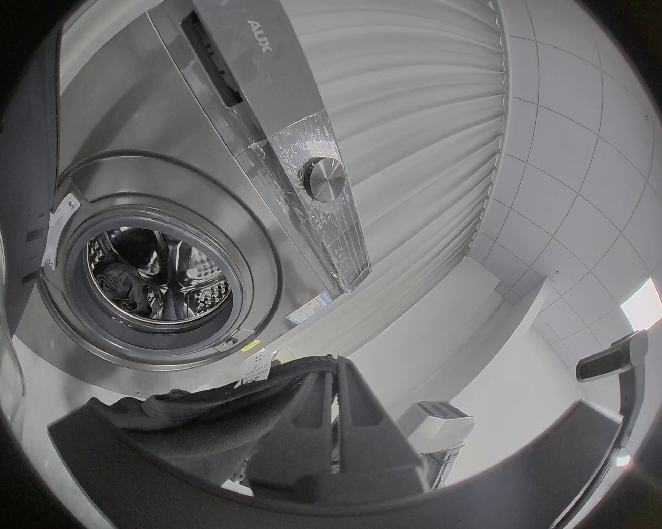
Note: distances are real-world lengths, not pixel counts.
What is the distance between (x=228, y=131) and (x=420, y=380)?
2.806 meters

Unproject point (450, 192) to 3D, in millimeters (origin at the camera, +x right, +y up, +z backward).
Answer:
(930, 564, -1167)

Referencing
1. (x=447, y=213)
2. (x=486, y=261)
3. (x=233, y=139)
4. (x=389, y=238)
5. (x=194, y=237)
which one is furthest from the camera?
(x=486, y=261)

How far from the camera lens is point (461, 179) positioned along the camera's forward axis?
1144mm

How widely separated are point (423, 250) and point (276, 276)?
1514mm

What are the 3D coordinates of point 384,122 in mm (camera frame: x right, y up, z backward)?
(233, 617, -633)

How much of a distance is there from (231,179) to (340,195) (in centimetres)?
15.6

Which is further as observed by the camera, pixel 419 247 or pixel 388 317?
pixel 388 317

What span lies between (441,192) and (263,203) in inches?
52.34

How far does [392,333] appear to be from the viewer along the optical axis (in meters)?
2.381

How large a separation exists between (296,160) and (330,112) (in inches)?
25.16

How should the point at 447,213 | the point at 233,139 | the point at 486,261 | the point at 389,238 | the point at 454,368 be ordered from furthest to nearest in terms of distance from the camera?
the point at 486,261, the point at 454,368, the point at 447,213, the point at 389,238, the point at 233,139

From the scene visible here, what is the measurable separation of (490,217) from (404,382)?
97.63 inches

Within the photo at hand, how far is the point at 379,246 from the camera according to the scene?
3.641 ft

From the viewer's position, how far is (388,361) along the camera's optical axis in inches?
86.96

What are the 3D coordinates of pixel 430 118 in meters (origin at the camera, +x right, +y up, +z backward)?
(0.527, 0.770, -0.702)

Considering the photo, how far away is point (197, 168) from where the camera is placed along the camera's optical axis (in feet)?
0.491

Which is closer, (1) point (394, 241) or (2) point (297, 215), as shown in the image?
(2) point (297, 215)

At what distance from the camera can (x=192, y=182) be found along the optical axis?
0.522ft

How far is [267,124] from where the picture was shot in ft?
0.488

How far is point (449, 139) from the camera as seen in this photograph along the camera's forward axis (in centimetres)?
84.2

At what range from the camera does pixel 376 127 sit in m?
0.632

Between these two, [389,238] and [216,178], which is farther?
[389,238]
